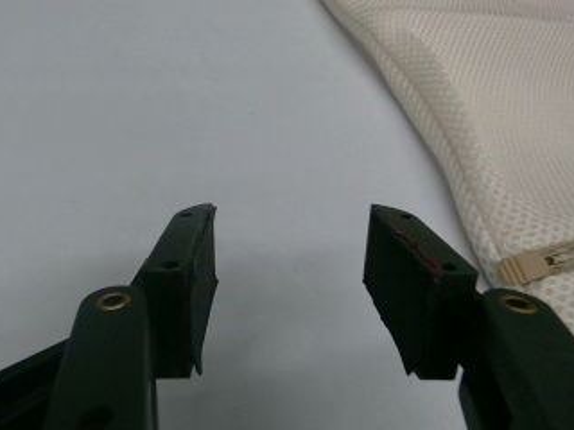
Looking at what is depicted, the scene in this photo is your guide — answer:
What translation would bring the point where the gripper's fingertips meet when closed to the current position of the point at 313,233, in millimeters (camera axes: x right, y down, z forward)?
(10, 0, 44)

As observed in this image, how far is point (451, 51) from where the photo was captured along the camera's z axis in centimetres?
23.8

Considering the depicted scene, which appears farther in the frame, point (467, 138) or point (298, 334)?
point (467, 138)

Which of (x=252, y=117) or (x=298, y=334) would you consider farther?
(x=252, y=117)

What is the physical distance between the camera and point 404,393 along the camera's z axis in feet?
0.43

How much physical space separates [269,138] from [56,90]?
0.336 ft

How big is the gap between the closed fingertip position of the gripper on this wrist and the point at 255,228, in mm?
42

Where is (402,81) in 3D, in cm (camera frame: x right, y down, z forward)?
(6.3, -7.3, 21.8)

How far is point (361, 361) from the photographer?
13.3cm

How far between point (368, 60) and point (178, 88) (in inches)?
4.69

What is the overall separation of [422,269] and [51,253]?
0.12 m

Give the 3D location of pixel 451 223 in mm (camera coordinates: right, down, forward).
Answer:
(72, 4, 178)

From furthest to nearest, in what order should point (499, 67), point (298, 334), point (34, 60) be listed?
point (499, 67) > point (34, 60) > point (298, 334)

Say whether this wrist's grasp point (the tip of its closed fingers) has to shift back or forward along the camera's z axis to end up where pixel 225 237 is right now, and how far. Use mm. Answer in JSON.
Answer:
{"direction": "forward", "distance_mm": 34}

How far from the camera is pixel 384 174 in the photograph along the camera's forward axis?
187 mm

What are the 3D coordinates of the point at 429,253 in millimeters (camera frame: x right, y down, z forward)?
(28, 8, 81)

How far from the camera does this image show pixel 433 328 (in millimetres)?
77

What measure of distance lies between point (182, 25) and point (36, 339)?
0.604 feet

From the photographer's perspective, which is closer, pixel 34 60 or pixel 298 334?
pixel 298 334

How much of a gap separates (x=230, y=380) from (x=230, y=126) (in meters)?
0.11

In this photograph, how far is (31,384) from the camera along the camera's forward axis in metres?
0.06

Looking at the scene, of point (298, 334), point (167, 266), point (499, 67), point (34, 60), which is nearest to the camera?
point (167, 266)

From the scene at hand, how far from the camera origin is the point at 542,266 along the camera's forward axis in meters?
0.15

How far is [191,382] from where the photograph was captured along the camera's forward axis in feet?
0.38

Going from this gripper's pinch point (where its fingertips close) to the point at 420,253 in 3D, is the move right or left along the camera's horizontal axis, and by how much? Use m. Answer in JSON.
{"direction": "right", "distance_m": 0.027}

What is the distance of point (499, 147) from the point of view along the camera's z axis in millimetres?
206

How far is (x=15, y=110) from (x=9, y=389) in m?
0.15
